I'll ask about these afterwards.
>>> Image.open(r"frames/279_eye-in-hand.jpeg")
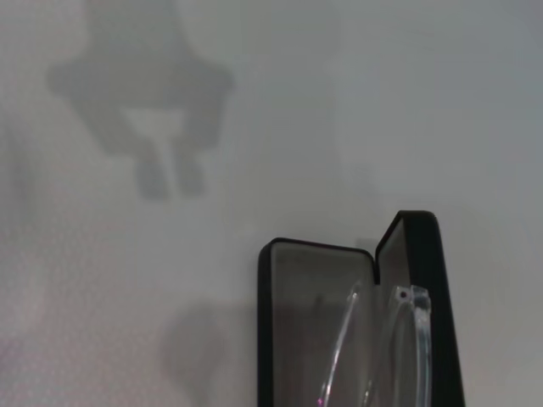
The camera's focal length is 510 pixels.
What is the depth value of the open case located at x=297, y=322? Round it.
approximately 25cm
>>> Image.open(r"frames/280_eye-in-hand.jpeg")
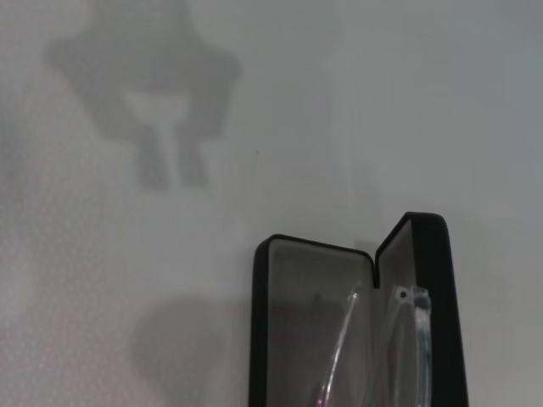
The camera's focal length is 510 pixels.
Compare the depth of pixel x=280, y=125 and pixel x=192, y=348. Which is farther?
pixel x=280, y=125
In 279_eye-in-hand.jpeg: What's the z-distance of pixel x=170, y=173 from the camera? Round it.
approximately 26cm
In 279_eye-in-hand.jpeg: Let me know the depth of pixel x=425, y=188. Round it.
approximately 34cm
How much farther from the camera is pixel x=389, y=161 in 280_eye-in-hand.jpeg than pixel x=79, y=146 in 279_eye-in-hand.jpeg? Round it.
7cm
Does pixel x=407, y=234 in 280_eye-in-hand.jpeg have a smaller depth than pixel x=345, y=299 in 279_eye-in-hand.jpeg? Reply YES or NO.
YES
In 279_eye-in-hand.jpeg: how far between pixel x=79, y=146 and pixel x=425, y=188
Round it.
approximately 21cm
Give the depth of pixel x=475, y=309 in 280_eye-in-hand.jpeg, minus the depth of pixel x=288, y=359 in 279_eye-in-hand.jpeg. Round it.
7cm
